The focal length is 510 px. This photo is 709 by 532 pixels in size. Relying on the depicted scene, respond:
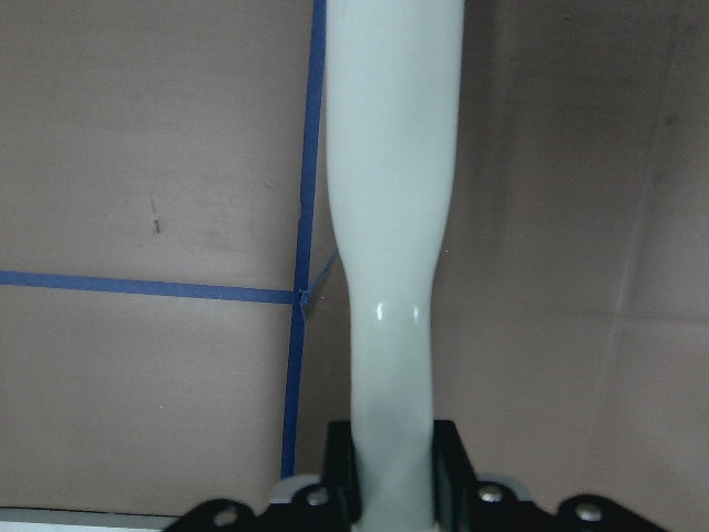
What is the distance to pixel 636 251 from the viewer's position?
37.6cm

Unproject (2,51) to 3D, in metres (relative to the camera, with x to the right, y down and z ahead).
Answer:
(-0.227, -0.139, 0.326)

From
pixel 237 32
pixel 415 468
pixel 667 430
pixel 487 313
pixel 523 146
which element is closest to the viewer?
pixel 415 468

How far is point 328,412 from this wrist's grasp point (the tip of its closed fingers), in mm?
245

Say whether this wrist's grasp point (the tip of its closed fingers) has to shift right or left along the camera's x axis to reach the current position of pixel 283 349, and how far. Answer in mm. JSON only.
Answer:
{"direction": "left", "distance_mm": 68}

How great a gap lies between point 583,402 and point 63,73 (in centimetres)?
44.1

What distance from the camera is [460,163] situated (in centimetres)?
35.6

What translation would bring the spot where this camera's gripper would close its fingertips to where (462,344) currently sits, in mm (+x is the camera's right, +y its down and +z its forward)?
(67, 0, 228)

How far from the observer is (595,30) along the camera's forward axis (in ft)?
1.115

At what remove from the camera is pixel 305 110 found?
343 mm

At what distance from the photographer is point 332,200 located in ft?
0.493

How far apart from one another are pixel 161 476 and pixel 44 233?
0.666 feet

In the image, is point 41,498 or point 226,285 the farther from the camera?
point 41,498

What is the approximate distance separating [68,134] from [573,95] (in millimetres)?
340

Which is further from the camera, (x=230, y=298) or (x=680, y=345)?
(x=680, y=345)

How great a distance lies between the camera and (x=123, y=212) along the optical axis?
0.354m

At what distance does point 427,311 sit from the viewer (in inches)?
5.79

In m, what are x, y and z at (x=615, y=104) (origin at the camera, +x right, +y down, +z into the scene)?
(0.177, -0.112, 0.352)

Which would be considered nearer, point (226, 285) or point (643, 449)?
point (226, 285)

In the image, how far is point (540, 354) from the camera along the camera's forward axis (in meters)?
0.392

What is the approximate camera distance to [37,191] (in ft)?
1.140

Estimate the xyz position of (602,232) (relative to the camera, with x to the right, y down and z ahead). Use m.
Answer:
(0.177, -0.026, 0.372)

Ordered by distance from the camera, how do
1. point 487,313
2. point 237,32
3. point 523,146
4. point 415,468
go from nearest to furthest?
1. point 415,468
2. point 237,32
3. point 523,146
4. point 487,313

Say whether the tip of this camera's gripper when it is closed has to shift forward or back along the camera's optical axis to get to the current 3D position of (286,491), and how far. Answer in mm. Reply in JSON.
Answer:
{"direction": "back", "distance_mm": 42}

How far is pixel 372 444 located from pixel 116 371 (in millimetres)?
305

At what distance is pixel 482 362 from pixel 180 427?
9.31 inches

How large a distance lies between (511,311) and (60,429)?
1.156 ft
